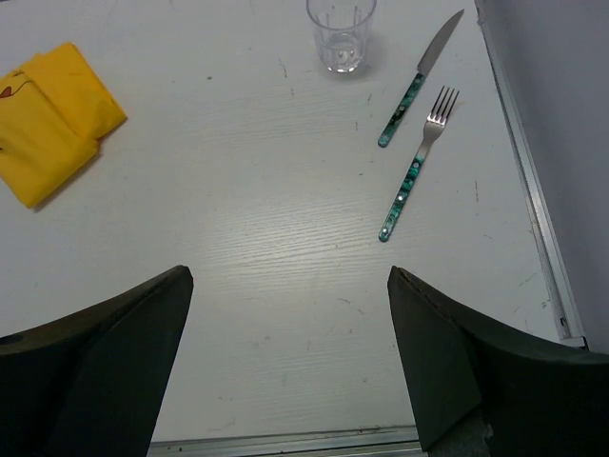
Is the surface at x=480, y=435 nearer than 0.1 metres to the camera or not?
yes
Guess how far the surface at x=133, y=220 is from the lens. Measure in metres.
0.504 metres
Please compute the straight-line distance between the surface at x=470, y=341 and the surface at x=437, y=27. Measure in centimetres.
55.4 centimetres
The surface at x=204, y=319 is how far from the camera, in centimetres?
46.3 centimetres
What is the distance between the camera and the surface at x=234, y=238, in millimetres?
481 millimetres
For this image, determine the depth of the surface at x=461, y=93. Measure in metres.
0.485 metres
